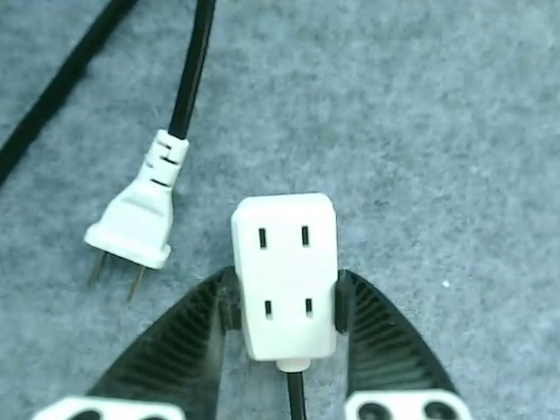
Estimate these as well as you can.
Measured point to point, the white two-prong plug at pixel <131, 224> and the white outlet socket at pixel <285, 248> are 4.5 cm apart.
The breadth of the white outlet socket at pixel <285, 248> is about 2.8 cm.
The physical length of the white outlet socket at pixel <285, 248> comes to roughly 4.9 cm.
